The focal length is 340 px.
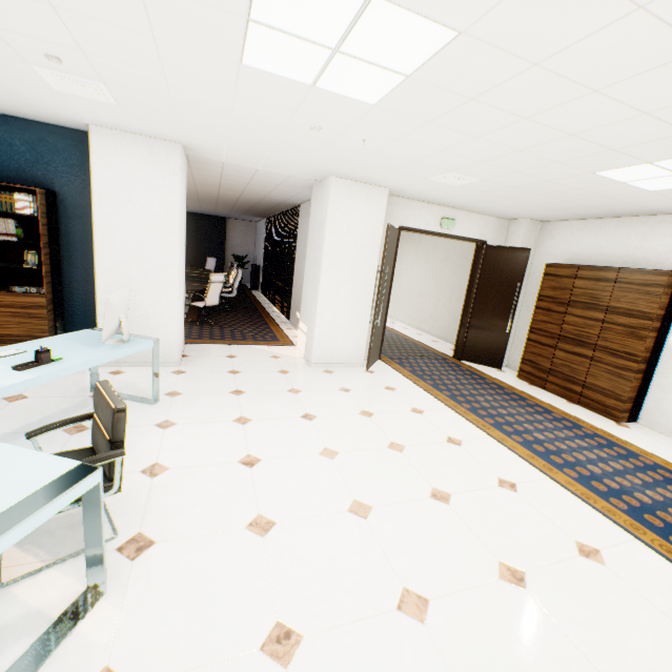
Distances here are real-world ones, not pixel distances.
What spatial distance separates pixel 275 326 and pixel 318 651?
23.2 ft

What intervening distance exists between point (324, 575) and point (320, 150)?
4.02 meters

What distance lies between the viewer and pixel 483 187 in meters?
4.58

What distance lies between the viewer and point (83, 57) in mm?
2400

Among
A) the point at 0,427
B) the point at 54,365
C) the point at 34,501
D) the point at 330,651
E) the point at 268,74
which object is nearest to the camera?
the point at 34,501

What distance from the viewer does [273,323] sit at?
865cm

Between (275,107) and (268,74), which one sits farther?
(275,107)

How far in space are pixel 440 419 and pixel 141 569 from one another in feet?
11.3

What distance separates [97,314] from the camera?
448cm

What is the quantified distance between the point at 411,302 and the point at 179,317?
757cm

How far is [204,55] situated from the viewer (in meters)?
2.18

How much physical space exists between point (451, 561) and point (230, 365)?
159 inches

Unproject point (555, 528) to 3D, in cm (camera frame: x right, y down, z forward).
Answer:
(172, 151, 263)

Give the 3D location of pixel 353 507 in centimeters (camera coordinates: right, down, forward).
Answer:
(14, 132, 259)

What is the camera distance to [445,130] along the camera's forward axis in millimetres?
2879

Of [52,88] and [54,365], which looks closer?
[54,365]

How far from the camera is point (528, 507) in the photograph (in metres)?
2.84

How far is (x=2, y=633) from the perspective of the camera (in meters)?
1.54

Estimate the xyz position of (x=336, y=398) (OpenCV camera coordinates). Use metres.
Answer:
(0.00, 0.84, 4.57)

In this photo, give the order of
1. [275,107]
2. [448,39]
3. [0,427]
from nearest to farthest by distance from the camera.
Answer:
[448,39]
[275,107]
[0,427]

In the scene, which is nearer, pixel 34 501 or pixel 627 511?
pixel 34 501

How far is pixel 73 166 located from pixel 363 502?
5.26 m

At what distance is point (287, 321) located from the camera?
916 centimetres
